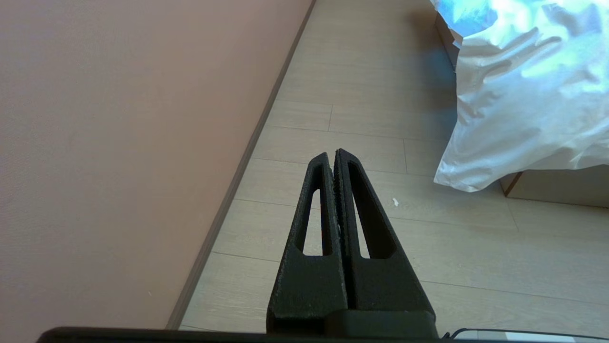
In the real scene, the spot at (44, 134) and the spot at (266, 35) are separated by 100.6 cm, point to point.
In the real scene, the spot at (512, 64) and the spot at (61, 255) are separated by 86.5 cm, point to point.
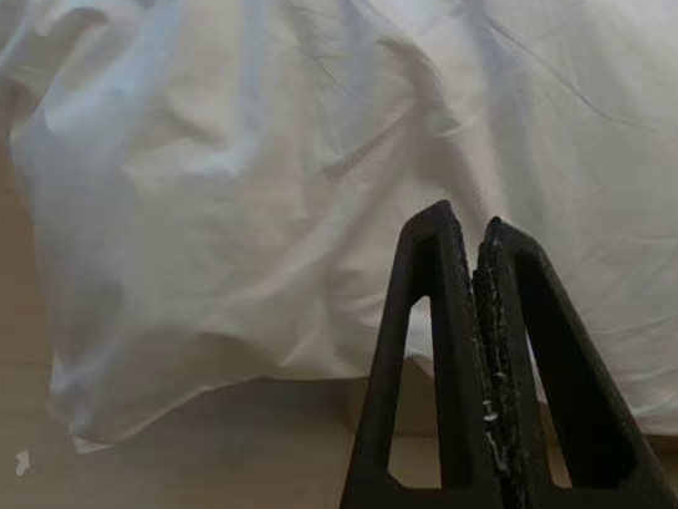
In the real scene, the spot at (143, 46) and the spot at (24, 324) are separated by 63.4 cm, point to point.
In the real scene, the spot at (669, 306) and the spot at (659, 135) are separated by 11.7 cm, point to point.
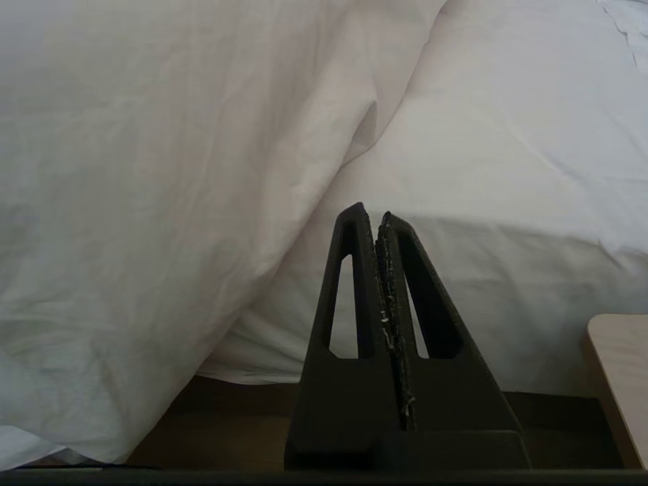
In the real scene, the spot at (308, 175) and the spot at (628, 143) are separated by 27.5 cm, point to point.
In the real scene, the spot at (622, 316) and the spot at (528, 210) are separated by 10.4 cm, point to point.
